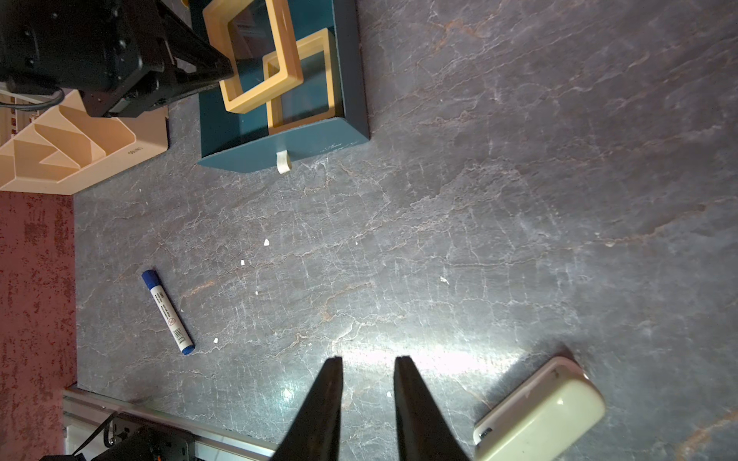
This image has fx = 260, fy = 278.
the spot at pixel <552, 209> depth from viewpoint (centimetres) = 21.4
the spot at pixel <654, 297> depth from viewpoint (centimetres) = 18.9
the spot at pixel <353, 27> depth from viewpoint (centimetres) = 26.8
the spot at pixel <261, 445> depth from viewpoint (centimetres) = 32.8
the spot at pixel <409, 375> depth from viewpoint (centimetres) = 8.1
the spot at pixel <397, 141> depth from viewpoint (centimetres) = 26.6
